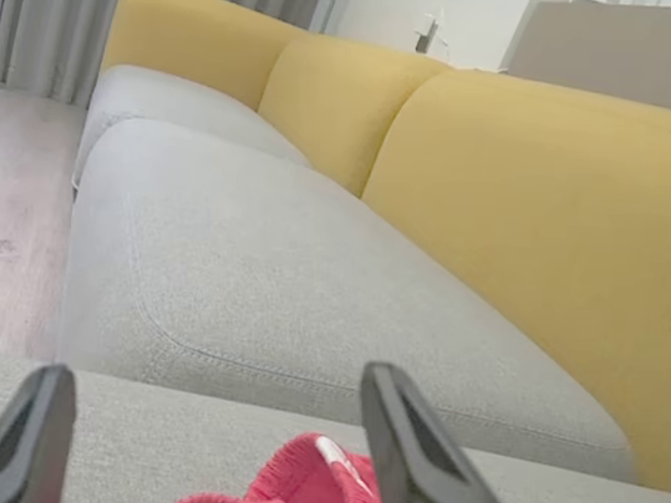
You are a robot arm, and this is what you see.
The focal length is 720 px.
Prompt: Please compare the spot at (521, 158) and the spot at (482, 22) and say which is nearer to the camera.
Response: the spot at (521, 158)

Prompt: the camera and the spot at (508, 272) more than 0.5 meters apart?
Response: yes

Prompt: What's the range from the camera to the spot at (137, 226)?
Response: approx. 0.82 meters

